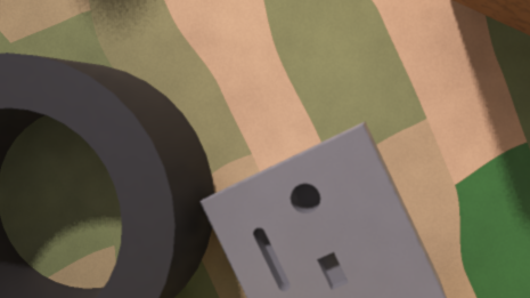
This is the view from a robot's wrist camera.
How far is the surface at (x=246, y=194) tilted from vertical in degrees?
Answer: 90
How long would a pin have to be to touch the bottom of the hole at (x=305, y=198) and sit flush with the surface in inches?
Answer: 0.6
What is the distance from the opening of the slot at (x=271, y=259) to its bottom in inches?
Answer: 0.3
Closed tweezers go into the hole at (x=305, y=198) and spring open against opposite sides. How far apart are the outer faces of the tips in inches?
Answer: 0.4
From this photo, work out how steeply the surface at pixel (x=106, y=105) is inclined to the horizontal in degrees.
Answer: 0
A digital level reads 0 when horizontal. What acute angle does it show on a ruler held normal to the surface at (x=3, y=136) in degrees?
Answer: 0
